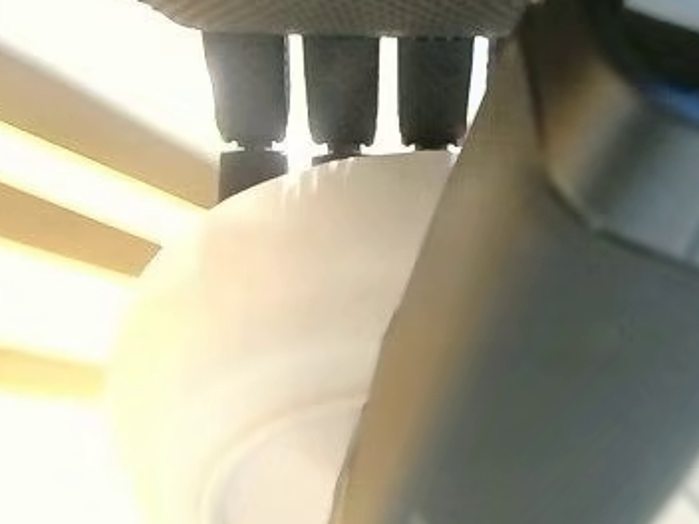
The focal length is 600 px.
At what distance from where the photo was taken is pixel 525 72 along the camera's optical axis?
60mm

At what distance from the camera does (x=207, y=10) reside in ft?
0.278

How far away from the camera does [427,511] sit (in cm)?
8.1

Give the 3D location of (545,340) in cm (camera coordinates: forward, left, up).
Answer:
(6.4, -2.1, -0.8)

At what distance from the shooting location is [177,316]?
11.3 centimetres

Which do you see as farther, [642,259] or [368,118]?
[368,118]

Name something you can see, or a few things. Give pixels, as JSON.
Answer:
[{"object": "plate", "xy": [197, 463]}]

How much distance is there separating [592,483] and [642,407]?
0.041ft

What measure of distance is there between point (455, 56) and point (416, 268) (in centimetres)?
6.4

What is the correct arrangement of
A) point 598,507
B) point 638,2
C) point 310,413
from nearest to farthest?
point 638,2
point 598,507
point 310,413

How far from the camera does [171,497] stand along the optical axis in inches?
4.59

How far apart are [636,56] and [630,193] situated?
0.013 meters

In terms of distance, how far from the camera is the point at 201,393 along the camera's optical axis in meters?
0.110

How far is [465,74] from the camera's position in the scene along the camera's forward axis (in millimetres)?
122

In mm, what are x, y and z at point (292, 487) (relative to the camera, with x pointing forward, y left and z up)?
(112, 9, -39)

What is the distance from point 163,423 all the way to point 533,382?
7.2 cm

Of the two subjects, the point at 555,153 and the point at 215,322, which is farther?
the point at 215,322

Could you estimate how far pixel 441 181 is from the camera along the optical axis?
0.329 ft
